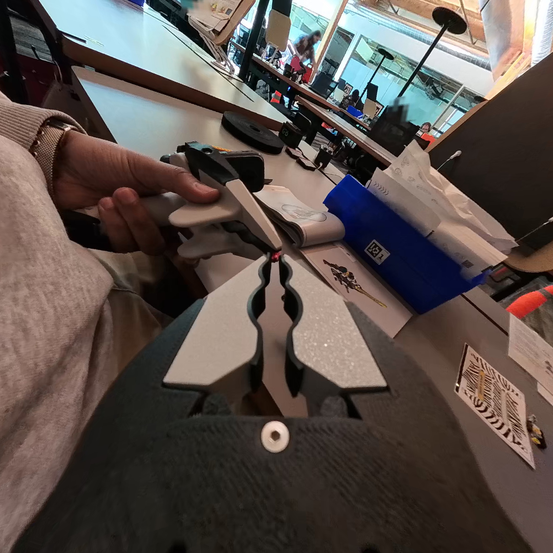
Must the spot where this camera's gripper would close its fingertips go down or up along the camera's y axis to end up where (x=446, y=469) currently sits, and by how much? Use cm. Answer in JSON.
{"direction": "down", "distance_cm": 5.5}

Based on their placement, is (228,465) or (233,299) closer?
(228,465)

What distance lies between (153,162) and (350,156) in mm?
2124

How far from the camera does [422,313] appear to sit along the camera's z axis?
0.403m

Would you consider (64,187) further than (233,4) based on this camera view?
No

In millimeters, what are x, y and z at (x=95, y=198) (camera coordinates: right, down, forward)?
(-147, -63, 188)

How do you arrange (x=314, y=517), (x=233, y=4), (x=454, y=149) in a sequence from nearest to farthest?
(x=314, y=517) → (x=454, y=149) → (x=233, y=4)

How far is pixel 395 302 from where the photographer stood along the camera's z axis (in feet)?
1.287

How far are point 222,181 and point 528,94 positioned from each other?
688 millimetres

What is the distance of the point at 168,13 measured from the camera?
3.337m

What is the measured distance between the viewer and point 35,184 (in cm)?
12.8

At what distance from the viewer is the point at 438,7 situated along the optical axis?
2396 mm

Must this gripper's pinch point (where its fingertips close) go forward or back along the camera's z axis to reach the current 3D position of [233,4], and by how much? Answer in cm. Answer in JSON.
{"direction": "forward", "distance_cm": 77.3}

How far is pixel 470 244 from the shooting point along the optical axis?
1.088ft

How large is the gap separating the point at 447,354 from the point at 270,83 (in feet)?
9.589

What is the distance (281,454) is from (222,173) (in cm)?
17.4

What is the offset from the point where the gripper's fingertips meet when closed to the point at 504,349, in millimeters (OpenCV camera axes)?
(454, 160, 310)

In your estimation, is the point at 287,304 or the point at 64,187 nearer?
the point at 287,304

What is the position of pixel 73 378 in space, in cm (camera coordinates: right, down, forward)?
(-9.2, 4.6, 10.5)

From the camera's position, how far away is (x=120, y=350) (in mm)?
176

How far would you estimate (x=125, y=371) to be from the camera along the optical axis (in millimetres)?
67

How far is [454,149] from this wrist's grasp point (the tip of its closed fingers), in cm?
58.7

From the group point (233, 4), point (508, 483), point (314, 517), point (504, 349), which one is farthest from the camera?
point (233, 4)

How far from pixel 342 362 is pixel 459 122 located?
2.266ft

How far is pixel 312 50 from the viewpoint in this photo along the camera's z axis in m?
3.786

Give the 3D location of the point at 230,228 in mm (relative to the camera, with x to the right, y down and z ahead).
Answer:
(-38, -40, 193)

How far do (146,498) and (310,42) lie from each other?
17.531 ft
